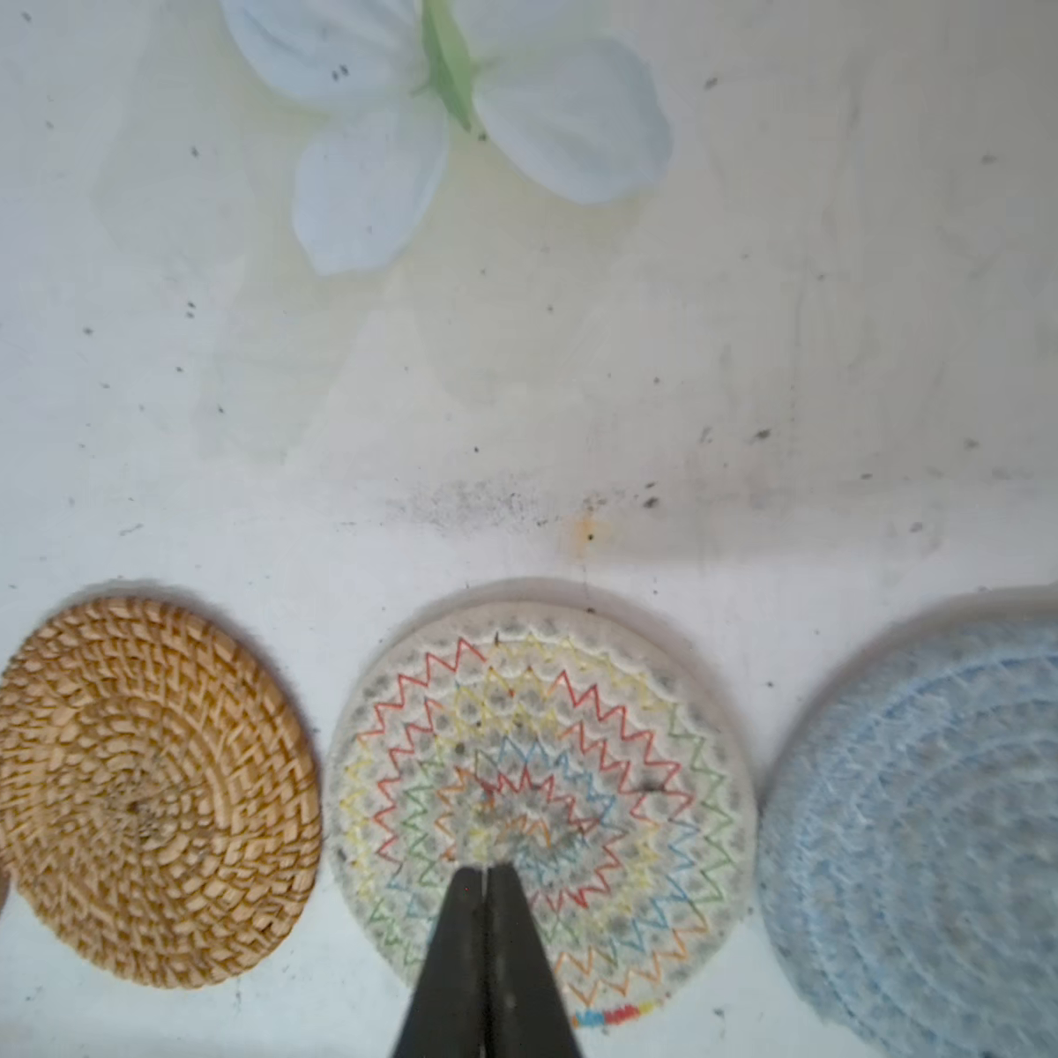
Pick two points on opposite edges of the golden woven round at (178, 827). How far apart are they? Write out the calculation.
Actual size: about 10.6 cm
Edge pixels: (31, 636), (272, 950)
Size in the image = sqrt((272 - 31)^2 + (950 - 636)^2) = 396 px
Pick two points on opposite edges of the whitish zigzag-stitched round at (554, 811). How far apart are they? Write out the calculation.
Actual size: about 10.3 cm
Edge pixels: (333, 755), (751, 861)
Size in the image = sqrt((751 - 333)^2 + (861 - 755)^2) = 431 px
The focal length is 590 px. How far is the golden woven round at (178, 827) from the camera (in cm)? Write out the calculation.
Distance = focal length * actual size / size in the image = 590 * 10.6 / 396 = 15.8 cm
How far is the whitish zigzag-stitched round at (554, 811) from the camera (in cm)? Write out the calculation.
Distance = focal length * actual size / size in the image = 590 * 10.3 / 431 = 14.1 cm
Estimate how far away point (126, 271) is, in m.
0.15
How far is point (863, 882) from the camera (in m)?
0.13
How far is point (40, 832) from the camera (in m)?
0.17
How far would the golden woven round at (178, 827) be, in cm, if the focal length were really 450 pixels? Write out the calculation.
Distance = focal length * actual size / size in the image = 450 * 10.6 / 396 = 12.0 cm
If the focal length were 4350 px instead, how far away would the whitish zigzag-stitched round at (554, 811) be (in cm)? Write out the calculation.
Distance = focal length * actual size / size in the image = 4350 * 10.3 / 431 = 104.0 cm
